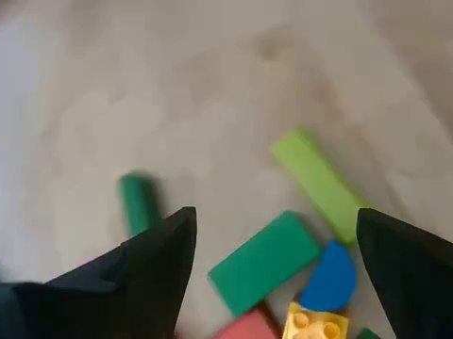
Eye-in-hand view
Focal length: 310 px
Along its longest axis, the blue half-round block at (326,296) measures 3.4cm.
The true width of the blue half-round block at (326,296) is 2.2cm.
